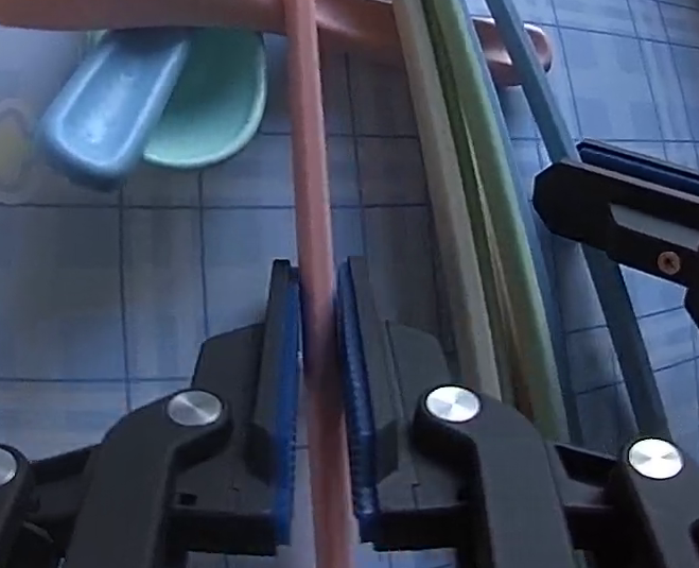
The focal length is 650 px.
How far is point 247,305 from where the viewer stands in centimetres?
13.3

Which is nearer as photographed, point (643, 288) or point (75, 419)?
point (75, 419)

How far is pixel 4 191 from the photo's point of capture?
0.116 meters

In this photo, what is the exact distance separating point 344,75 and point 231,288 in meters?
0.056

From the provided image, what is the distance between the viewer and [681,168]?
0.138 metres

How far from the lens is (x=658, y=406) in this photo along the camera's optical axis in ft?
0.502

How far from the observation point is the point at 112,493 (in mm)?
69

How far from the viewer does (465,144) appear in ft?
0.418

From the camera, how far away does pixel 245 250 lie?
5.27 inches

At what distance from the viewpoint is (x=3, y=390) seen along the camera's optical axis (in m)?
0.114

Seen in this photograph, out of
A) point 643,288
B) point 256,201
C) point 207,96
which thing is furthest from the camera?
point 643,288

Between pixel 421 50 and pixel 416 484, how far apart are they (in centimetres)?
8.6

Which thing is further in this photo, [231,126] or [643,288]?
[643,288]

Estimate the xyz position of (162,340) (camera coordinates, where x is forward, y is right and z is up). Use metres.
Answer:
(0.126, -0.036, -0.012)

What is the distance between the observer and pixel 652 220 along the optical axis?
130mm

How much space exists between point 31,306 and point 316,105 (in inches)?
2.65

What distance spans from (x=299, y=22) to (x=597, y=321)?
10.9cm

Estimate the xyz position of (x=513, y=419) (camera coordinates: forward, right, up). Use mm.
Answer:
(83, 21, -18)

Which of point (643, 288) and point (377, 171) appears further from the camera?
point (643, 288)

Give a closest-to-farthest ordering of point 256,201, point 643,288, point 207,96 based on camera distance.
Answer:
point 207,96 → point 256,201 → point 643,288

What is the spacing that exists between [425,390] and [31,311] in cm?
7.6

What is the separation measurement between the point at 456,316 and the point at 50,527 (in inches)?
3.32

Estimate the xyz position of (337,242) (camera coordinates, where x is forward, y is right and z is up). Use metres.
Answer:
(0.141, -0.003, 0.009)
